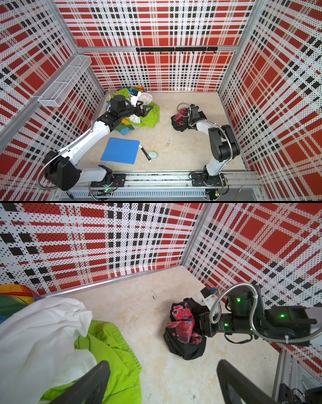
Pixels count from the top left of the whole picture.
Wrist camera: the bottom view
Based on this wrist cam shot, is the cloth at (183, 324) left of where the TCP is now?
No.
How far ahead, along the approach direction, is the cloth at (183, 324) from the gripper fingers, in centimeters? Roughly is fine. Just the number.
22
